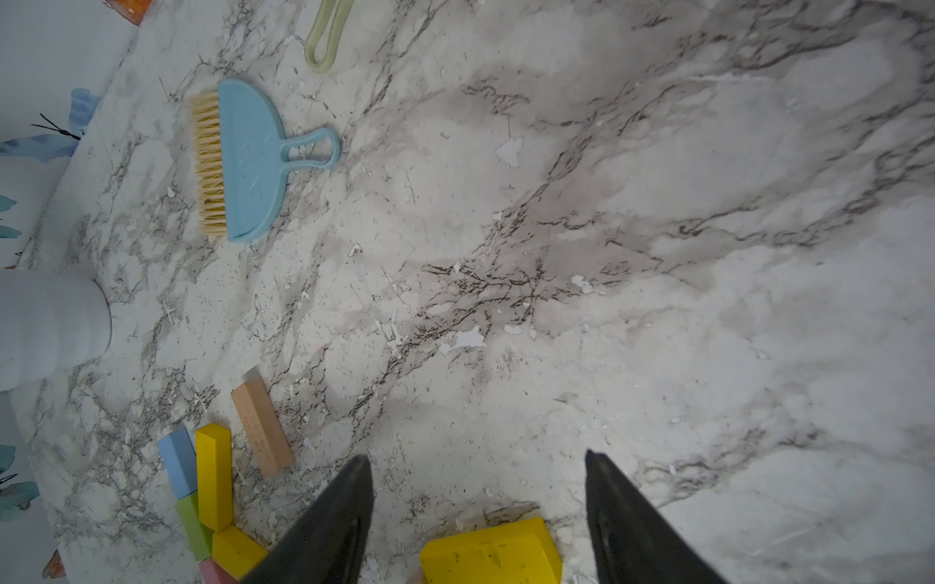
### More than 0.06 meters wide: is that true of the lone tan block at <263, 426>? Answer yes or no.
No.

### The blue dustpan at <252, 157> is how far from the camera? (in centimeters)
Roughly 26.1 centimeters.

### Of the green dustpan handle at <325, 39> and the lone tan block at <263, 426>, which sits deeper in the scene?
The lone tan block.

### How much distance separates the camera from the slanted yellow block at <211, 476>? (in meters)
Roughly 0.306 meters.

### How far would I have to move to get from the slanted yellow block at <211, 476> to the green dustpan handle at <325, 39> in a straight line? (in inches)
Roughly 14.4 inches.

